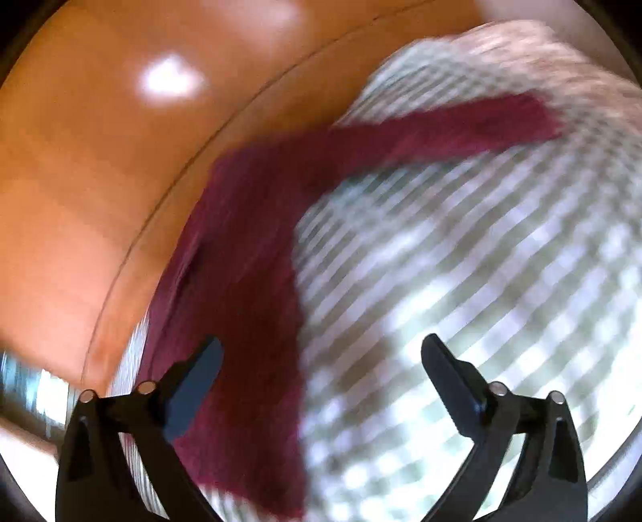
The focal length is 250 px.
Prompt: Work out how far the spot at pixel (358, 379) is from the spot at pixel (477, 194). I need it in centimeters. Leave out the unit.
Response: 21.8

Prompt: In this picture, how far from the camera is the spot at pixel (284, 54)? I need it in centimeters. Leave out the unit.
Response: 34.9

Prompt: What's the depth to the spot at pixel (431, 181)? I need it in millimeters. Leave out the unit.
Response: 262

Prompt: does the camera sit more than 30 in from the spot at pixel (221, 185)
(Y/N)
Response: N

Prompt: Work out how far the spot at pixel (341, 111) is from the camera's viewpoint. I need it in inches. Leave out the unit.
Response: 18.9

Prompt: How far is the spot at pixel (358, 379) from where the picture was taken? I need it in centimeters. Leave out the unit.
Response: 19.5

